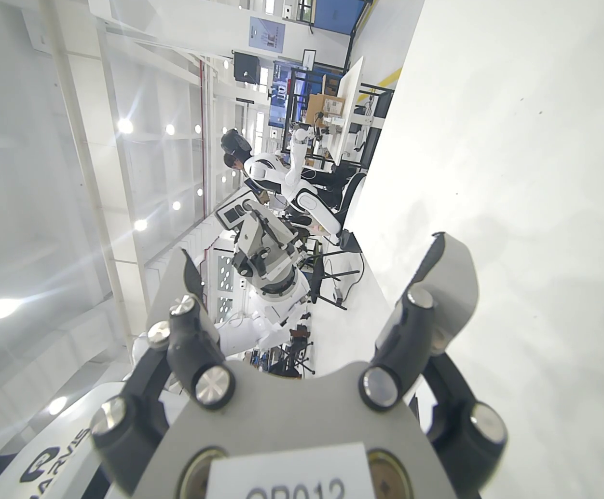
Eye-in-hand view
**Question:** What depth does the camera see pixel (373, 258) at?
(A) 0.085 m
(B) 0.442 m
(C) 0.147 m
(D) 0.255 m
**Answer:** B

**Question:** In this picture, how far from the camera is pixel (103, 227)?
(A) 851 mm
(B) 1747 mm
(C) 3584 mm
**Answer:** C

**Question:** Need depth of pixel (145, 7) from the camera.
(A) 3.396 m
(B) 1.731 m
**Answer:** A

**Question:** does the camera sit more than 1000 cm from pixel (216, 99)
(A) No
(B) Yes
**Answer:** A

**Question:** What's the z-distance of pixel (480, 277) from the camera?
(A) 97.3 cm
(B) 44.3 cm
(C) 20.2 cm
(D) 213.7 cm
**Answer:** C

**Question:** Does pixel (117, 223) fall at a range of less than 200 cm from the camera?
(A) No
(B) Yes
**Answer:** A

